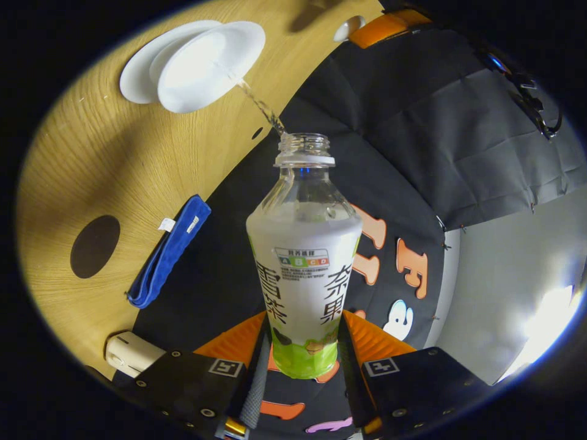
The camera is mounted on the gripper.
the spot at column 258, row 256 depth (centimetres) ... 9.2
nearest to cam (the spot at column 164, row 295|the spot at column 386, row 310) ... spot at column 164, row 295
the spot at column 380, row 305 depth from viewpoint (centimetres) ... 65.3
